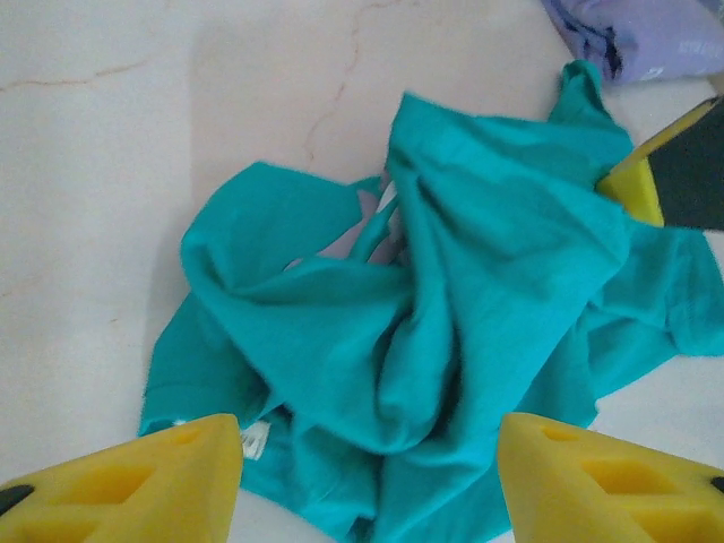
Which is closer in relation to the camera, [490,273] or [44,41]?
[490,273]

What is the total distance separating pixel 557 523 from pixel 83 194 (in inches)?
9.20

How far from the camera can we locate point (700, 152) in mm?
190

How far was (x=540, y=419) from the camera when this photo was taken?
8.6cm

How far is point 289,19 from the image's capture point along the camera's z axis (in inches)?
11.98

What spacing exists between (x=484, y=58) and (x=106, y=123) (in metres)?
0.298

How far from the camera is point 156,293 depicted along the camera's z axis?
212 mm

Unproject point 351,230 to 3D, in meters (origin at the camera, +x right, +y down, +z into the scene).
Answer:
(-0.006, -0.020, 0.225)

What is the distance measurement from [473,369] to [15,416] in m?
0.183

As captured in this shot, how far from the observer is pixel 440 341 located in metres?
0.176

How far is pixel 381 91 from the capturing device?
31.6cm

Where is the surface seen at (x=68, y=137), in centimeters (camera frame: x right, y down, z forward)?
(-14.7, -6.7, 22.0)

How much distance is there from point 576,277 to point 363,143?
0.164 meters

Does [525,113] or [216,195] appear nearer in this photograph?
[216,195]

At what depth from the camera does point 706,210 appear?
197mm

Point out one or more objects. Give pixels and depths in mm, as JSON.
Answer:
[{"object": "bunched cloth", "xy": [453, 307], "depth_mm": 179}]

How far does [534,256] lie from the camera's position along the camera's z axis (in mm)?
185

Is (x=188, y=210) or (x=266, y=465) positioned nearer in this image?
(x=266, y=465)
